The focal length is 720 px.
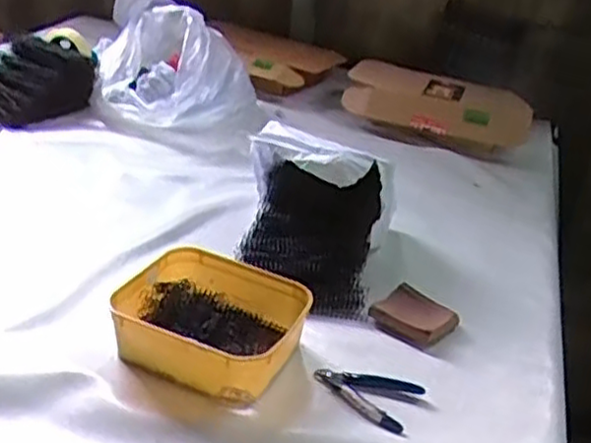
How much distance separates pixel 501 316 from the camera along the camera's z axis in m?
0.955

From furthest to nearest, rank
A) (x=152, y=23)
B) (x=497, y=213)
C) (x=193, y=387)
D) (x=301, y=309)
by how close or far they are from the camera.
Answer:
1. (x=152, y=23)
2. (x=497, y=213)
3. (x=301, y=309)
4. (x=193, y=387)

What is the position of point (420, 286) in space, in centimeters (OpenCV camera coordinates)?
(17.0, 8.9, 97.5)

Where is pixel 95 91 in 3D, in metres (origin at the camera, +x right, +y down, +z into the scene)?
(-0.401, -0.261, 1.448)

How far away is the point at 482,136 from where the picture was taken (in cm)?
147.6

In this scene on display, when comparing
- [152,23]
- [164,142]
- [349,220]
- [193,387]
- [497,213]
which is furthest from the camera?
[152,23]

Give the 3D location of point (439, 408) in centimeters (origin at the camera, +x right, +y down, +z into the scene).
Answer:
(15.7, 20.3, 77.9)

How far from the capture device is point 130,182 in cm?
124.0

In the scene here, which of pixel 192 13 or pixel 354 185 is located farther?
pixel 192 13

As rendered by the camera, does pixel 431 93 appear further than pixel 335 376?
Yes

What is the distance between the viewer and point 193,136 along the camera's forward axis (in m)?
1.378

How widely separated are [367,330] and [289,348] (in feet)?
0.356

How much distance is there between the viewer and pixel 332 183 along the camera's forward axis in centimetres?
100.6

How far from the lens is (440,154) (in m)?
1.400

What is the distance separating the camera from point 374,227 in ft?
3.315

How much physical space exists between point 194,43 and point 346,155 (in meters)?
0.539

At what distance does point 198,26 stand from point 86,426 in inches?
36.44

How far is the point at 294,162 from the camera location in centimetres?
102.2

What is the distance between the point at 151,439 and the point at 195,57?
86.9 cm

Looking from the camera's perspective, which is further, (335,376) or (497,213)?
(497,213)

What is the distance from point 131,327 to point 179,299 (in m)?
0.098

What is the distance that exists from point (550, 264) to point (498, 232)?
9.2cm

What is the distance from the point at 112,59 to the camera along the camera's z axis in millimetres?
1582
